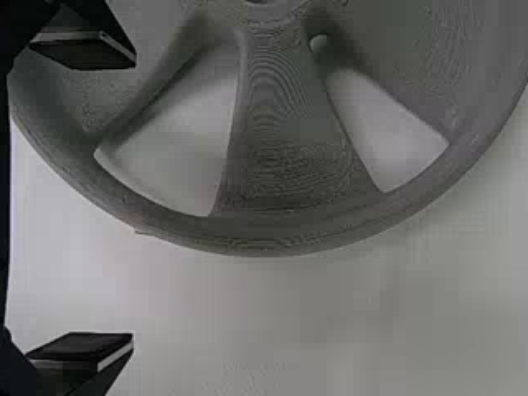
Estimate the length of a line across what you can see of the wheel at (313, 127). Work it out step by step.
Actual span: about 23.3 cm
Edge pixels: (20, 127), (500, 127)
Apparent span = 500 - 20 = 480 px
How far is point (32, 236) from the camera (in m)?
0.215
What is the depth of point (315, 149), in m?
0.200
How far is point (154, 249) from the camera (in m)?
0.216
